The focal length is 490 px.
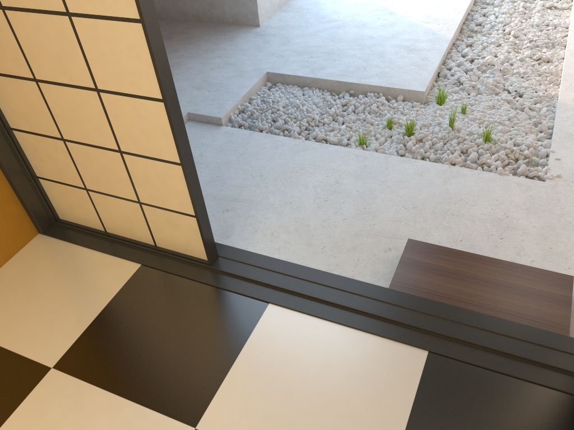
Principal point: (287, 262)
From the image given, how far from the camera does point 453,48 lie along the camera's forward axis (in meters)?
3.95

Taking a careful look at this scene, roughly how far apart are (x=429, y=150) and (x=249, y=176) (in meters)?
1.10

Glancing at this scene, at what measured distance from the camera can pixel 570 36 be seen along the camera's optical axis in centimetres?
390

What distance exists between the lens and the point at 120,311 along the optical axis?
83.0 inches

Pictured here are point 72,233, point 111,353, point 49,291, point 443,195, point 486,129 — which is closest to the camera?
point 111,353

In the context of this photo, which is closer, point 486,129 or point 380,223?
point 380,223

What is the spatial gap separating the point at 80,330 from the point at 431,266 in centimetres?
152

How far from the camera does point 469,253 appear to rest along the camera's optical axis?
2.22m

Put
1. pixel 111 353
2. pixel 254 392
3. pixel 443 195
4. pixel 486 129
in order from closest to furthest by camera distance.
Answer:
pixel 254 392
pixel 111 353
pixel 443 195
pixel 486 129

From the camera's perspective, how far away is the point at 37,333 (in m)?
2.06

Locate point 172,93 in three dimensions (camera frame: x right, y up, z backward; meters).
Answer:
(-0.39, 0.57, -1.68)

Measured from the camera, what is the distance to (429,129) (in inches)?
125

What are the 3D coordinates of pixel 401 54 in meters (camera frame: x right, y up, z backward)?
(0.87, 1.58, -3.77)

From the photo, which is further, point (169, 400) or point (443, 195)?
point (443, 195)

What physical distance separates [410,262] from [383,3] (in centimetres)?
334

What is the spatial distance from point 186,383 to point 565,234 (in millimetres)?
1904

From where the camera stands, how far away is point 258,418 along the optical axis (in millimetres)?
1717

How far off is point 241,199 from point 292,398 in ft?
4.47

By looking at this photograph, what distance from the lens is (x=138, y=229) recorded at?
231 centimetres

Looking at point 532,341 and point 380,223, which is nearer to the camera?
point 532,341

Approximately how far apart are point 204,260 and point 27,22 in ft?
3.64

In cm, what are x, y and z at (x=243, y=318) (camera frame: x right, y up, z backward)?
(-18, -23, -203)

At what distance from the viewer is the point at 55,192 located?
2380 mm
